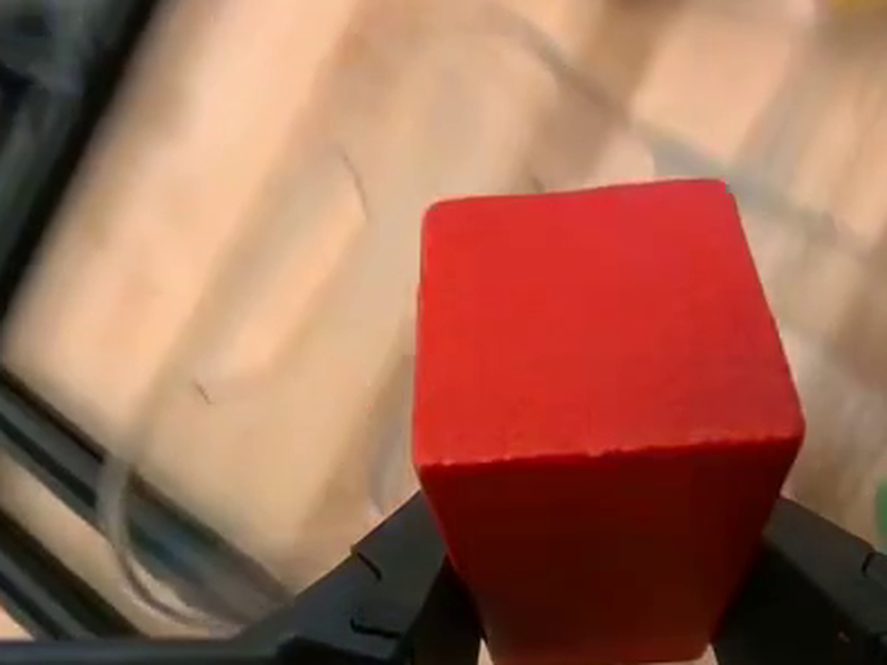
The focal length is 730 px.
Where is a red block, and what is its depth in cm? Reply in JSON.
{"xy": [600, 410], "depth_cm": 5.8}
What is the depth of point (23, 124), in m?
0.34
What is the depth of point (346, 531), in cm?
28.6
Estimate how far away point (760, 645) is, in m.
0.08
